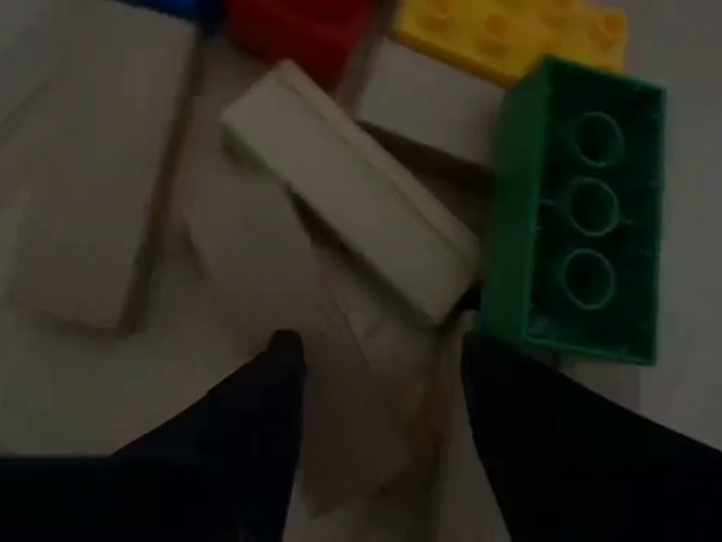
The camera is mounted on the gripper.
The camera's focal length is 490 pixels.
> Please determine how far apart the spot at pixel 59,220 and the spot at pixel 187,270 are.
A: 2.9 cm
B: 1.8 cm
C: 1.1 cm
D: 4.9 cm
A
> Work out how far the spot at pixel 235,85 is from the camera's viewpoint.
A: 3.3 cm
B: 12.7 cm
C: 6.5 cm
B
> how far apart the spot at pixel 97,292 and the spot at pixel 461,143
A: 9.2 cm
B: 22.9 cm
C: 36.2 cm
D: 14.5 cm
A
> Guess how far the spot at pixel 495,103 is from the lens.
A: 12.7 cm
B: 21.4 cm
A
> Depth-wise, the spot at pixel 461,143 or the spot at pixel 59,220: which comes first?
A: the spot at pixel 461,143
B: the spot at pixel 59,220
B
